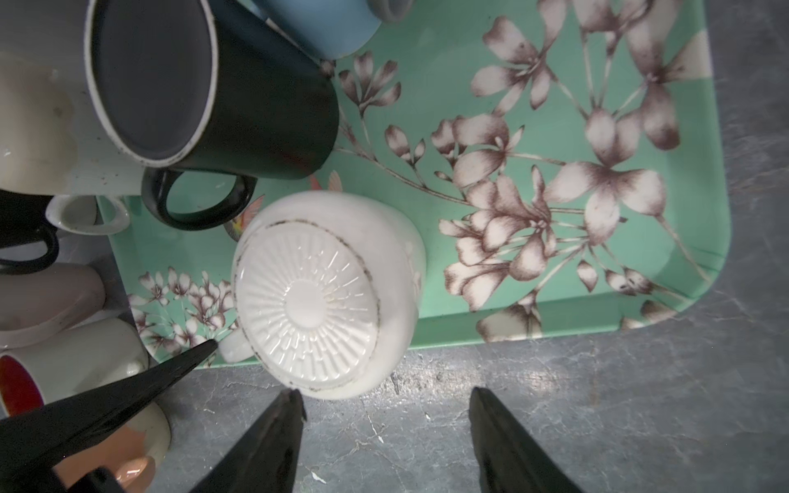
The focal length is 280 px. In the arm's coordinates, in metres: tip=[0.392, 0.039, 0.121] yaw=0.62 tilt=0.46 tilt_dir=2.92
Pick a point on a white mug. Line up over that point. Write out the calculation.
White mug: pixel (327, 274)
Where the gripper would land: (399, 368)
Error right in the image ≈ -0.026 m
Error up in the image ≈ 0.038 m
Image right, in the arm's axes = (cos(yaw), sin(yaw)) = (cos(0.62), sin(0.62)) = (0.814, 0.581)
Image up, in the arm's axes = (-sin(yaw), cos(yaw)) = (-0.581, 0.814)
Move = error right × image right + error up × image up = -0.026 × (0.814, 0.581) + 0.038 × (-0.581, 0.814) = (-0.043, 0.016) m
Goal = tip + move = (0.392, 0.039) + (-0.043, 0.016) = (0.349, 0.055) m
Length of the move = √((-0.043)² + 0.016²) = 0.046 m
Lined up to begin with (within 0.02 m)? 0.046 ≥ 0.02, so no
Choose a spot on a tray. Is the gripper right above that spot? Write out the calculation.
Tray: pixel (560, 196)
Where the gripper would land: (399, 368)
Error right in the image ≈ 0.073 m
Error up in the image ≈ 0.068 m
Image right, in the arm's axes = (cos(yaw), sin(yaw)) = (cos(0.62), sin(0.62)) = (0.814, 0.581)
Image up, in the arm's axes = (-sin(yaw), cos(yaw)) = (-0.581, 0.814)
Move = error right × image right + error up × image up = 0.073 × (0.814, 0.581) + 0.068 × (-0.581, 0.814) = (0.020, 0.098) m
Goal = tip + move = (0.392, 0.039) + (0.020, 0.098) = (0.412, 0.137) m
Length of the move = √(0.020² + 0.098²) = 0.100 m
Lined up (within 0.02 m)? 0.100 ≥ 0.02, so no
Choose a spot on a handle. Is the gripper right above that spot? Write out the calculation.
Handle: pixel (160, 178)
Where the gripper would land: (399, 368)
Error right in the image ≈ -0.127 m
Error up in the image ≈ 0.076 m
Image right, in the arm's axes = (cos(yaw), sin(yaw)) = (cos(0.62), sin(0.62)) = (0.814, 0.581)
Image up, in the arm's axes = (-sin(yaw), cos(yaw)) = (-0.581, 0.814)
Move = error right × image right + error up × image up = -0.127 × (0.814, 0.581) + 0.076 × (-0.581, 0.814) = (-0.148, -0.012) m
Goal = tip + move = (0.392, 0.039) + (-0.148, -0.012) = (0.244, 0.027) m
Length of the move = √((-0.148)² + (-0.012)²) = 0.148 m
Lined up (within 0.02 m)? 0.148 ≥ 0.02, so no
